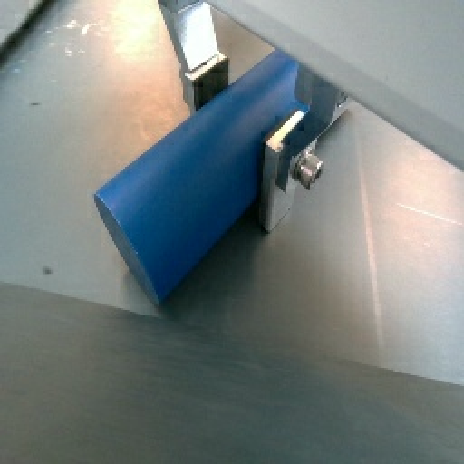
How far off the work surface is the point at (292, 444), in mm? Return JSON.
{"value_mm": 41}

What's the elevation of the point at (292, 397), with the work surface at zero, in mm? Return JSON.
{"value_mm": 28}

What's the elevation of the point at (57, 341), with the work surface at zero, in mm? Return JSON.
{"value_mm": 30}

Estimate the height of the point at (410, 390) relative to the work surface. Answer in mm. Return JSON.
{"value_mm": 15}

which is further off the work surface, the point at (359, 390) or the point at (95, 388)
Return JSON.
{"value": "point at (95, 388)"}

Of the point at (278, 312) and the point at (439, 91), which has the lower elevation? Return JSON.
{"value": "point at (278, 312)"}

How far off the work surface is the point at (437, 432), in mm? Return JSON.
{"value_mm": 27}

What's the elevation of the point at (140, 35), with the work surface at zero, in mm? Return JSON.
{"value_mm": 0}

